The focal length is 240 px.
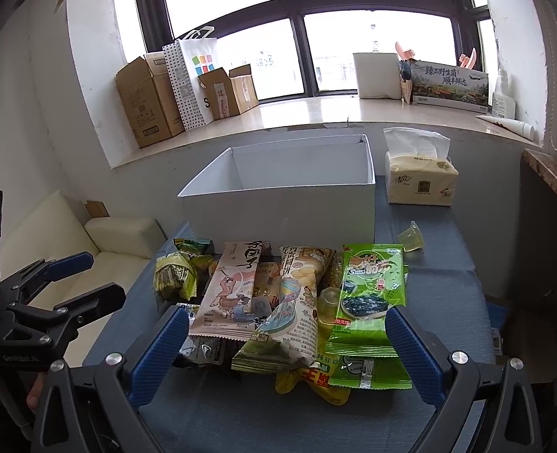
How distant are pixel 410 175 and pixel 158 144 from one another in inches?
34.12

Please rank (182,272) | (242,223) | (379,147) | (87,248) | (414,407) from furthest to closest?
(87,248) → (379,147) → (242,223) → (182,272) → (414,407)

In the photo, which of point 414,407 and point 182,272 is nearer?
point 414,407

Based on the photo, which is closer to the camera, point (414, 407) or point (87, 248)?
point (414, 407)

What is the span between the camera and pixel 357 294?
222 millimetres

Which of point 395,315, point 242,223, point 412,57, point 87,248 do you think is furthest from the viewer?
point 87,248

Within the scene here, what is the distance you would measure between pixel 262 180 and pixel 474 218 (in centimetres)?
56.8

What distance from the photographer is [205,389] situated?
0.701 ft

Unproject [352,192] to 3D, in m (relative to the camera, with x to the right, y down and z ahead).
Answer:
(0.086, -0.041, 0.265)

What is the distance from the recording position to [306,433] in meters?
0.159

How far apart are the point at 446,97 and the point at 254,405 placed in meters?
0.921

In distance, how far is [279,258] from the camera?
36.3 centimetres

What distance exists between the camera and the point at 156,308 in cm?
32.7

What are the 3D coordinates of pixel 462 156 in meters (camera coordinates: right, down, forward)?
(0.423, -0.169, 0.408)

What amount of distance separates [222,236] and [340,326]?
0.781 feet

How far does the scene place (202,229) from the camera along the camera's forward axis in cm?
37.2

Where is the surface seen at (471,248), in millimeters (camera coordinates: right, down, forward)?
(569, 54, 525)

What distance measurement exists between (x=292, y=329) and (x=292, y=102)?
0.882 meters

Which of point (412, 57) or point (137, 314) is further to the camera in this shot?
point (412, 57)

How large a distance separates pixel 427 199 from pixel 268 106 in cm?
76.2

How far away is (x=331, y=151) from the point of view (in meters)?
0.439

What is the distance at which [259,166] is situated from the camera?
502 millimetres

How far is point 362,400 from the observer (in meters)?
0.174
